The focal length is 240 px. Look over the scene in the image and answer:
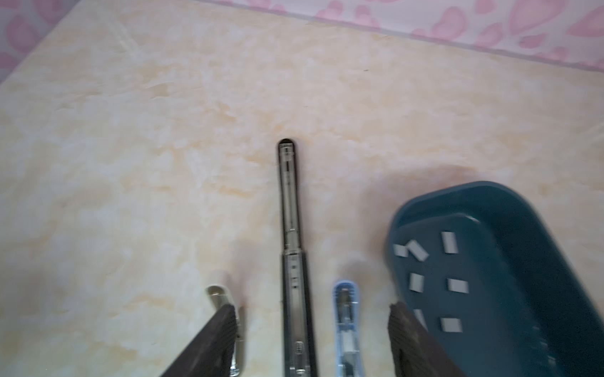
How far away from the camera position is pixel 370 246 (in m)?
0.299

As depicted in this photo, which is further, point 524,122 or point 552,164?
point 524,122

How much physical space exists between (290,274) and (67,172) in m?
0.348

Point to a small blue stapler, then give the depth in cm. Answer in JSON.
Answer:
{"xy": [347, 321], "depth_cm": 25.0}

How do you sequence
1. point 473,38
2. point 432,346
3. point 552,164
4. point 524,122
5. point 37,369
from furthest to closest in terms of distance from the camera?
point 473,38
point 524,122
point 552,164
point 37,369
point 432,346

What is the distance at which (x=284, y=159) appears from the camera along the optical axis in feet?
1.032

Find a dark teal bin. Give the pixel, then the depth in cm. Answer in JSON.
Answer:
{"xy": [508, 221], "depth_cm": 26.6}

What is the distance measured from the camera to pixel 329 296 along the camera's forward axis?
281mm

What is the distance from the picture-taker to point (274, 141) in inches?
14.11

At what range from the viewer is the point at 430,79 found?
1.293 ft

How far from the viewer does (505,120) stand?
360 millimetres

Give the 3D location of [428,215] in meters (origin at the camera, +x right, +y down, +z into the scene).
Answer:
(0.160, 0.032, 0.298)

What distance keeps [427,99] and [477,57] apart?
5.55 inches

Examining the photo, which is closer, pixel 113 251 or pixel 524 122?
pixel 113 251

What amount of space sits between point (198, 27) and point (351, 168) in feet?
1.284

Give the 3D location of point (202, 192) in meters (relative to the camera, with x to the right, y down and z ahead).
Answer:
(-0.135, 0.005, 0.334)

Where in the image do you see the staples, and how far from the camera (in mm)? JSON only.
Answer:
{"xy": [457, 285], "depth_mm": 273}

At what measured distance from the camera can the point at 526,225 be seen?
24.9 centimetres

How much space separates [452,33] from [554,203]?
32.6 centimetres

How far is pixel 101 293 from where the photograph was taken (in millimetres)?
293
